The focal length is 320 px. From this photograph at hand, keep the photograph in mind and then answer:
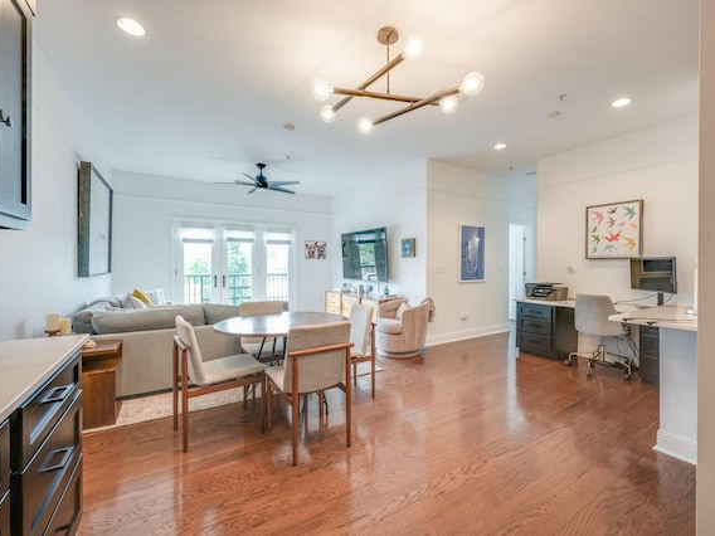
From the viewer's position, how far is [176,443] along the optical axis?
2.38 m

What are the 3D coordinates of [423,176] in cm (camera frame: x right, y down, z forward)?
(105, -143, 499)

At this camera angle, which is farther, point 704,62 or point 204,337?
point 204,337

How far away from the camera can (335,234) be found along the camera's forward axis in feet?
25.4

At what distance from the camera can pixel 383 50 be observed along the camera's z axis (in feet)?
7.94

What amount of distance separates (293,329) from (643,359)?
150 inches

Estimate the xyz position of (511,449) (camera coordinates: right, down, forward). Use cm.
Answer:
(108, 126, 217)

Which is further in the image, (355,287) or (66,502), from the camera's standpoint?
(355,287)

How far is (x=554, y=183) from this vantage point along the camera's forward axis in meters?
4.59

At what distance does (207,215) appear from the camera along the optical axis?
6.60 m

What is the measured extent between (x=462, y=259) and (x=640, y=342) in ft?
8.32

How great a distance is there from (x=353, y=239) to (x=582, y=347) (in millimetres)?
4245

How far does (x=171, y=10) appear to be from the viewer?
2086mm

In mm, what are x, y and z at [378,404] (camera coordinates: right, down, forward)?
(202, 1260, 2960)

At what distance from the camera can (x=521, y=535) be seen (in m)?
1.49

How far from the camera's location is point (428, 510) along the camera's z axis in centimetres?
167

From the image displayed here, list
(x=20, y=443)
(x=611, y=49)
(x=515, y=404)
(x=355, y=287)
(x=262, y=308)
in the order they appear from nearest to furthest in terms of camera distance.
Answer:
(x=20, y=443) < (x=611, y=49) < (x=515, y=404) < (x=262, y=308) < (x=355, y=287)

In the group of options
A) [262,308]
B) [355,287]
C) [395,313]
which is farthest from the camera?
[355,287]

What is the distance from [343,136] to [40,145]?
279 cm

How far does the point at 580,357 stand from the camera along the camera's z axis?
4.15 m

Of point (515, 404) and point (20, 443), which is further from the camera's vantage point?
point (515, 404)

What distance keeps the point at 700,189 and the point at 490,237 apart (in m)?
4.79

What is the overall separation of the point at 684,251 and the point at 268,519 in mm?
4641
